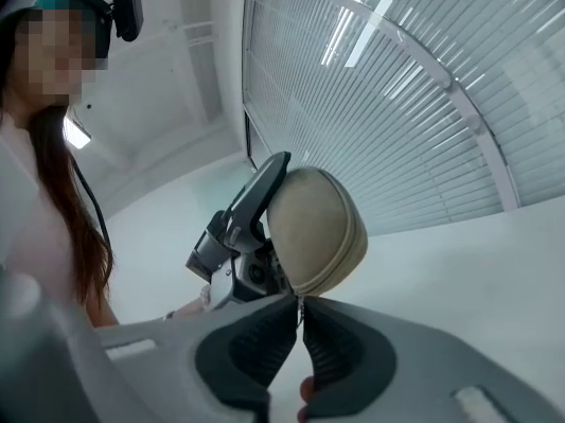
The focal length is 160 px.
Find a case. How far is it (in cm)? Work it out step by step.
Position in the image: (316, 227)
Edge pixels: (274, 247), (356, 208)
Apparent span = sqrt((356 - 274)^2 + (247 - 208)^2) = 91 px
True span ≈ 6.9 cm
Depth = focal length * true span / apparent span = 160 * 6.9 / 91 = 12.1 cm
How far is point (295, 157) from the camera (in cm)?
103.9
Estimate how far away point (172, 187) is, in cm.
207.5
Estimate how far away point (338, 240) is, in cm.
10.7
